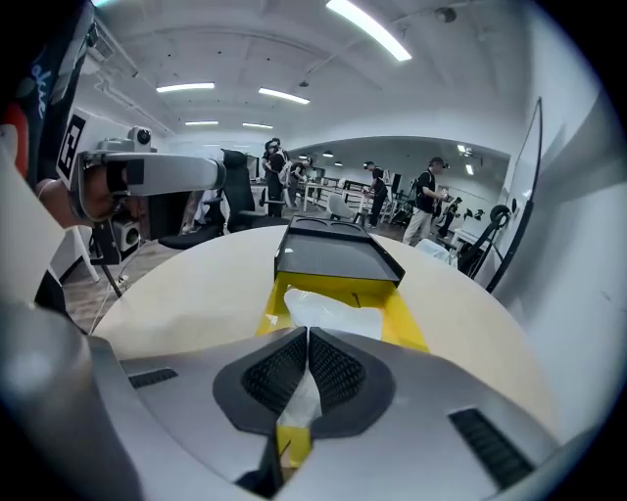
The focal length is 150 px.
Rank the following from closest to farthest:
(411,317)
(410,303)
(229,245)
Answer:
(411,317) < (410,303) < (229,245)

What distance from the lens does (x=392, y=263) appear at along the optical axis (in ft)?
0.875

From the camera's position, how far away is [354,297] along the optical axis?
0.825 ft

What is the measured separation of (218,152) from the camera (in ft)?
3.532

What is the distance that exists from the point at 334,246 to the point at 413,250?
0.430m

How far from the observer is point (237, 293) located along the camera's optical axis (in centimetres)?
24.7

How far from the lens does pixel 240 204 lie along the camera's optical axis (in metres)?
1.324

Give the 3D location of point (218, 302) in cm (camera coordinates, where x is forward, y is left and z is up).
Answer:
(22.0, 15.6, -8.4)

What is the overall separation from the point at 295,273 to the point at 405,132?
3.542m

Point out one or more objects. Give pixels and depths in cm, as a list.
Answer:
- yellow tray (408,317): 19.5 cm

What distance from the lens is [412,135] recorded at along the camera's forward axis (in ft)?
6.621

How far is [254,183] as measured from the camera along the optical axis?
7.881 ft

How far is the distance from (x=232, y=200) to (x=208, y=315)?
1.334m

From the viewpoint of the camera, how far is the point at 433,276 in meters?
0.386

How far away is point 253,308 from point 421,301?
0.351 m

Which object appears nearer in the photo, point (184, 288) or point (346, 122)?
point (184, 288)

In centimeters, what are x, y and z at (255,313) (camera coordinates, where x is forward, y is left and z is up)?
(21.8, 9.0, -9.7)

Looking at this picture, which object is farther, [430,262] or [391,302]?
[430,262]
